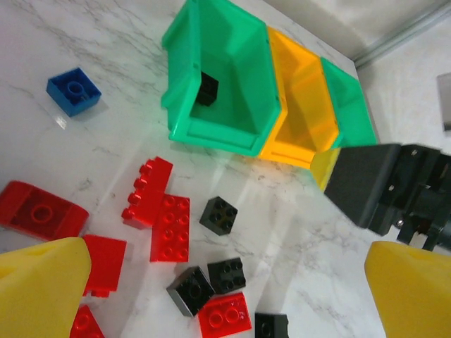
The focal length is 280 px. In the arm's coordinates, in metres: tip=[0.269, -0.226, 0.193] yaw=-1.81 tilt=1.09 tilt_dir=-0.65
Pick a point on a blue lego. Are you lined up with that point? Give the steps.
Blue lego: pixel (72, 91)
Spot straight below the gripper: (104, 273)
Offset right in the image: about -0.053 m
Offset up in the image: about 0.155 m
Image right, in the arm's axes = (cos(yaw), sin(yaw)) = (cos(-1.81), sin(-1.81)) = (-0.237, -0.972)
Image up, in the arm's axes = (-sin(yaw), cos(yaw)) = (0.972, -0.237)
Move = offset right * image right + offset up * image up = -0.053 * (-0.237, -0.972) + 0.155 * (0.972, -0.237) = (0.163, 0.015) m
New position = tip + move = (0.269, -0.226) + (0.163, 0.015) = (0.432, -0.211) m
Length of the move = sqrt(0.163^2 + 0.015^2) = 0.164 m
Lined up (within 0.02 m)? 0.164 >= 0.02, so no
